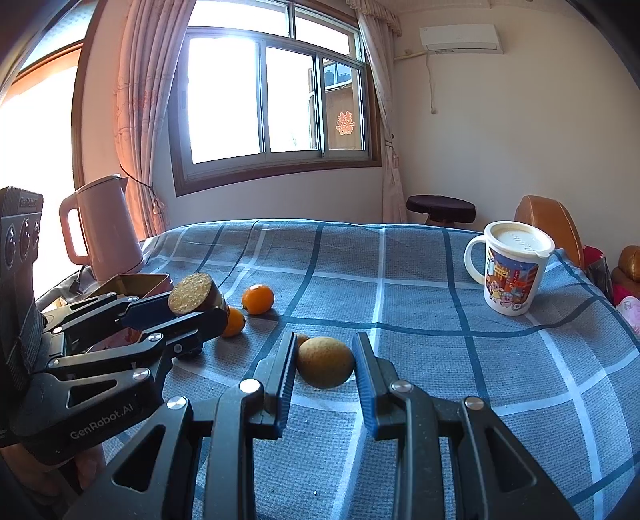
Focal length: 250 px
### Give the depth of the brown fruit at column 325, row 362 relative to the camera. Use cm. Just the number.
10.2

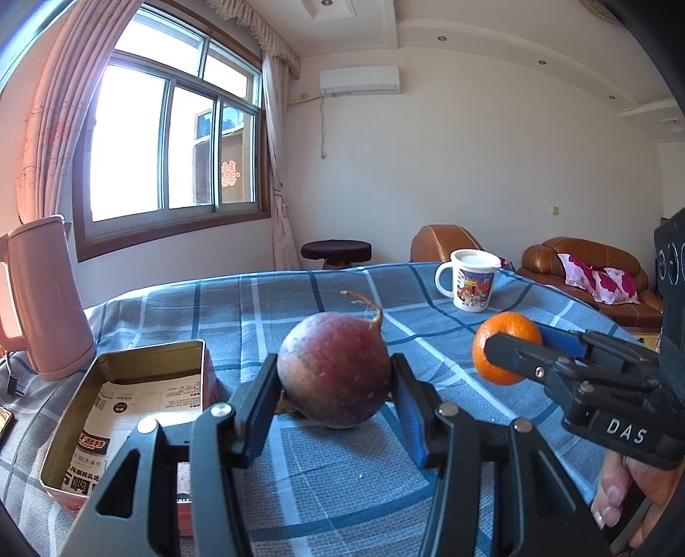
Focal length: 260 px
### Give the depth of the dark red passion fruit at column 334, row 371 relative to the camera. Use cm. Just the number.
8.9

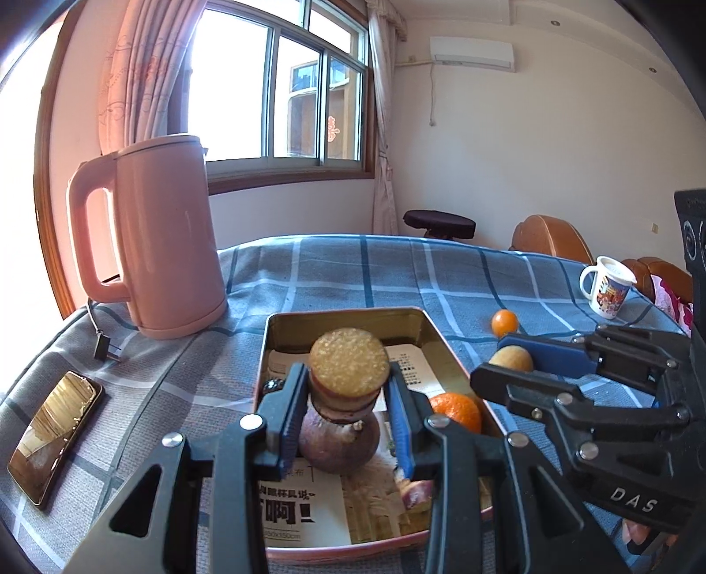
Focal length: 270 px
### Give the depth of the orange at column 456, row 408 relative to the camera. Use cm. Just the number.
15.6

